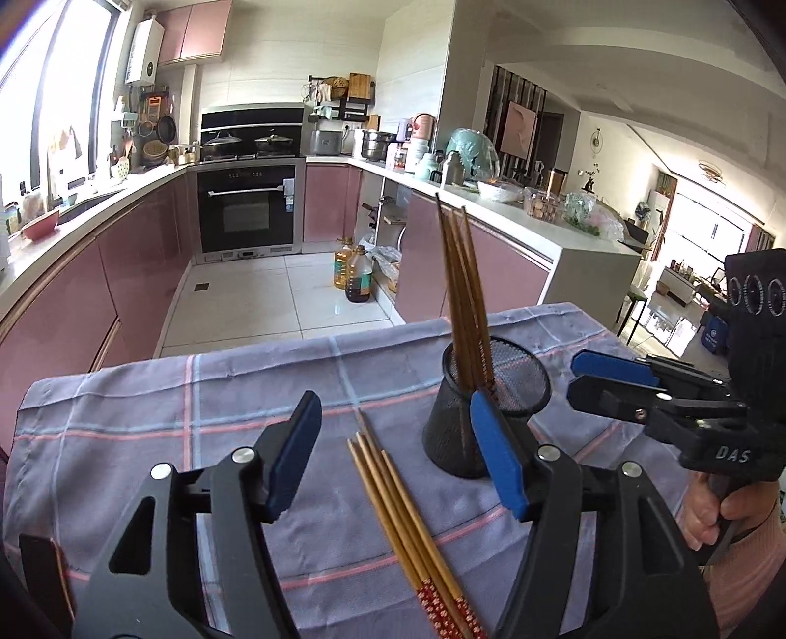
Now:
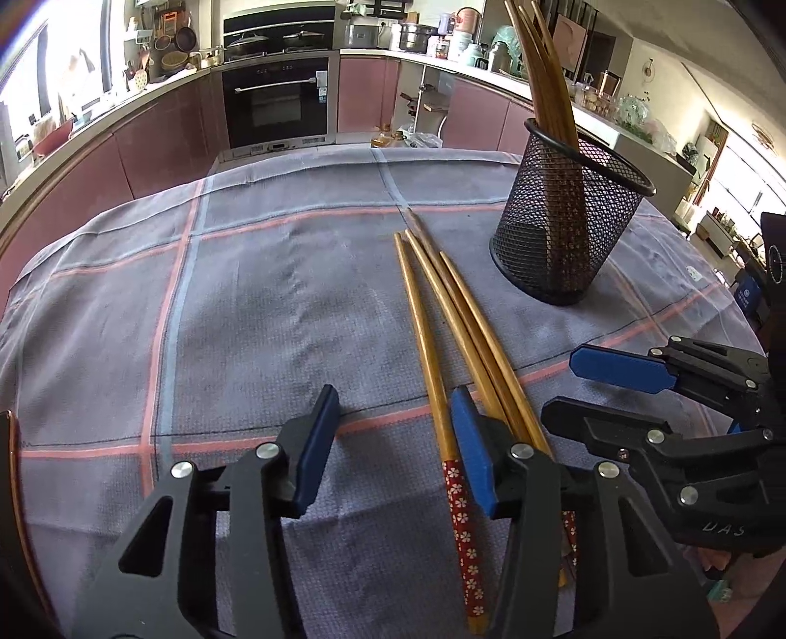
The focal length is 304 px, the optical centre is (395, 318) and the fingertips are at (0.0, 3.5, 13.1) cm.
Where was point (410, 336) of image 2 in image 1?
[362, 519]
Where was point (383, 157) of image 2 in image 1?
[338, 349]
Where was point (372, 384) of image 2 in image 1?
[339, 551]
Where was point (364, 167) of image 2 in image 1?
[323, 362]
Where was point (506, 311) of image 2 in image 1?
[431, 492]
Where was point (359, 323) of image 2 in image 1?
[327, 512]
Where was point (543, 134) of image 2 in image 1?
[451, 382]
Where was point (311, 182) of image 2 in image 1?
[281, 379]
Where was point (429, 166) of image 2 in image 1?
[376, 353]
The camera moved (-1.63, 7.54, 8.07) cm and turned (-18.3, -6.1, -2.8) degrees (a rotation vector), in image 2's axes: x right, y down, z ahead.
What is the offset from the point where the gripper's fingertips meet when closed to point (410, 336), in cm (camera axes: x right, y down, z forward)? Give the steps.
In image 1: (362, 519)
Lens distortion: too large to triangulate
Depth by eye ≈ 15.2 cm
Right of the camera = (x − centre x) × depth / focal length = (410 − 395) × 15.2 / 304 = 0.8 cm
Down from the camera = (y − centre y) × depth / focal length = (336 − 318) × 15.2 / 304 = 0.9 cm
Offset = (right, down, depth) − fingertips = (0.8, 0.9, 15.2) − (0.0, 3.5, 13.1) = (0.8, -2.6, 2.1) cm
Is that point where the fingertips would close? no
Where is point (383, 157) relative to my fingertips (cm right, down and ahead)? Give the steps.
In image 1: (338, 349)
Lens distortion: too large to triangulate
Depth by eye ≈ 25.9 cm
Right of the camera ≈ -1.1 cm
Down from the camera ≈ -15.2 cm
Offset = (right, down, depth) − fingertips = (-1.1, -15.2, 25.9) − (0.0, 3.5, 13.1) = (-1.1, -18.7, 12.8) cm
Is that point where the fingertips would close? no
